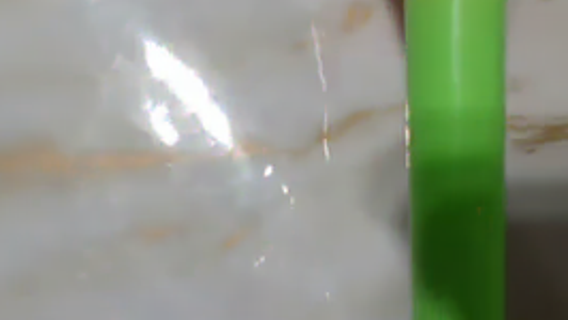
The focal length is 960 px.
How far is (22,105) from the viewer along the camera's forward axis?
0.297 metres

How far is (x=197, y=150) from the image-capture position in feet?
0.973

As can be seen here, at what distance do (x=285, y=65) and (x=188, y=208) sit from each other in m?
0.053

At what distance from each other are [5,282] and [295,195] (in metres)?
0.093

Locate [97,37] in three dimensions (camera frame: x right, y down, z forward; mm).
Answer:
(-57, -37, 297)

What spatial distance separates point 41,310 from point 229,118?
83 mm

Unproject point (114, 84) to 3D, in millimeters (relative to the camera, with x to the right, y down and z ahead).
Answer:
(-52, -23, 297)

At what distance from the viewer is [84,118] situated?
29.7 cm

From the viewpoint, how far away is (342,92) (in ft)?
0.974

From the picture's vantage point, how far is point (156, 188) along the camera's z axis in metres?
0.297

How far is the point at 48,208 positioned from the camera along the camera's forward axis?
297mm

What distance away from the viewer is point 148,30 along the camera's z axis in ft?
0.973

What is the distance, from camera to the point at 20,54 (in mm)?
297

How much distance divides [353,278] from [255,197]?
0.039 meters

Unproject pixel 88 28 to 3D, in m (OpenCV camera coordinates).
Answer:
(-0.059, -0.040, 0.297)

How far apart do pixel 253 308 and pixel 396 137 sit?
69 mm

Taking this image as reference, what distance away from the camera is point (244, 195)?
0.297 m
